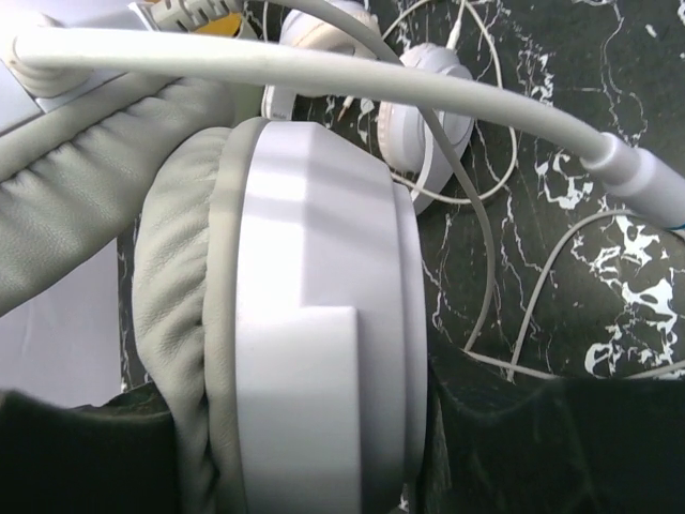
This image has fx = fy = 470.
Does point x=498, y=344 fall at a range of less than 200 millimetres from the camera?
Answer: No
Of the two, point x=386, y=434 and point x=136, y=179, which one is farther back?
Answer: Point x=136, y=179
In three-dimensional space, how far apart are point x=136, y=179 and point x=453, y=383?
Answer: 83 millimetres
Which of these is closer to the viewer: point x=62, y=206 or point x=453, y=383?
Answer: Point x=453, y=383
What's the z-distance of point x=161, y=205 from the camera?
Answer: 90 millimetres
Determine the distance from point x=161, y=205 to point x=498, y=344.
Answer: 295 millimetres
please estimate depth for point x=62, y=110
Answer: 100 millimetres
